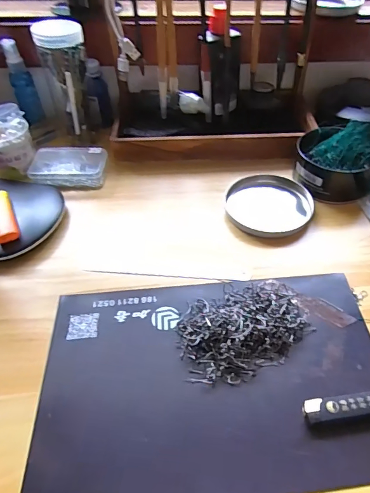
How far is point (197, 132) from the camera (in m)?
0.576
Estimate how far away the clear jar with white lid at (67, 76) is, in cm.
54.9
